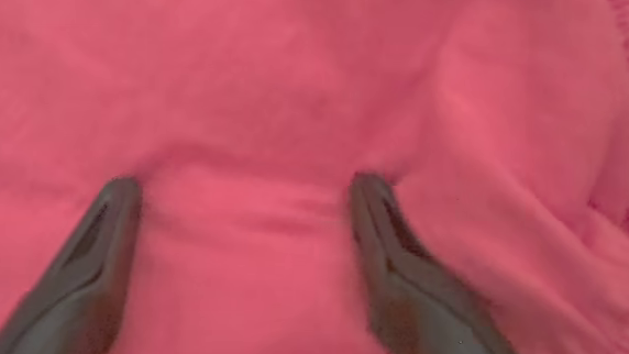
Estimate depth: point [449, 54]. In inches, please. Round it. 4 in
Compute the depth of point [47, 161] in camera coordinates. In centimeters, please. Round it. 10 cm
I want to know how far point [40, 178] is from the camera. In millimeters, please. 97 mm
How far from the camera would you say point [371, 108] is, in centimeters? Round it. 10 cm
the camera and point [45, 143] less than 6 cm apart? No
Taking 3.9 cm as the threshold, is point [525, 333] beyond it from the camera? Yes
